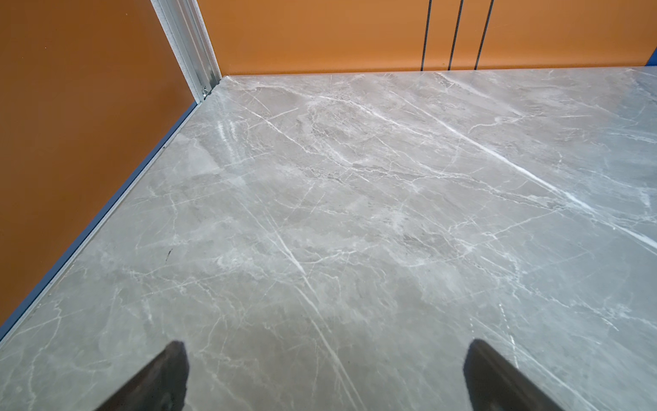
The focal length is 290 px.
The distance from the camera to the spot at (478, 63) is 39 cm.
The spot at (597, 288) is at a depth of 17 cm.
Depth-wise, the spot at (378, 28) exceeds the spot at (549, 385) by 24 cm.
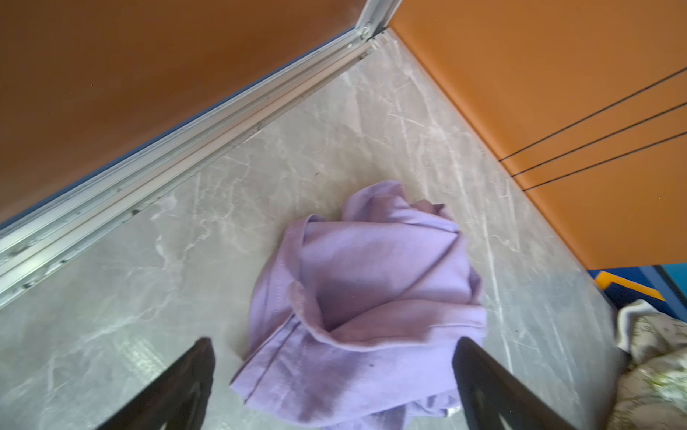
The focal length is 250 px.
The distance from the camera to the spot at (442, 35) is 42 cm.
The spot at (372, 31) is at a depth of 43 cm.
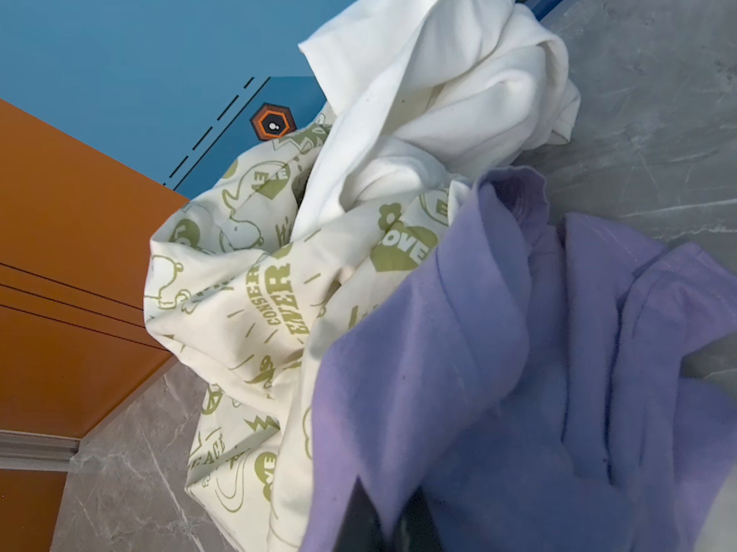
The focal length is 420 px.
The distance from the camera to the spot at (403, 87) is 20 cm.
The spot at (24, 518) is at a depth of 76 cm.
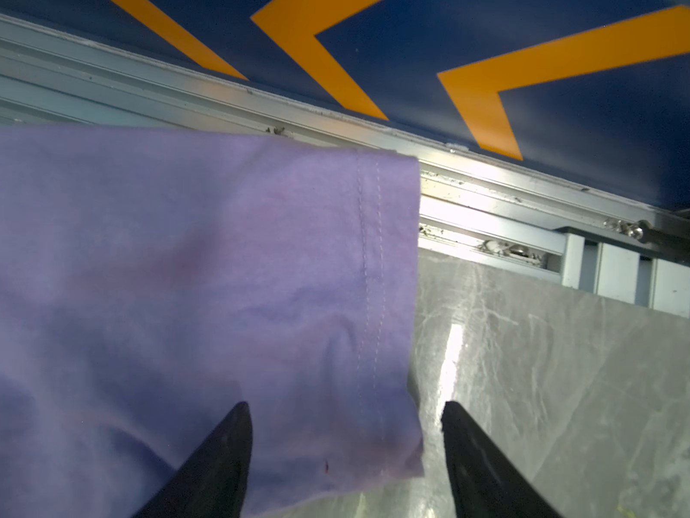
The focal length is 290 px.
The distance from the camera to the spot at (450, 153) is 17 cm.
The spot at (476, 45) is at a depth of 11 cm.
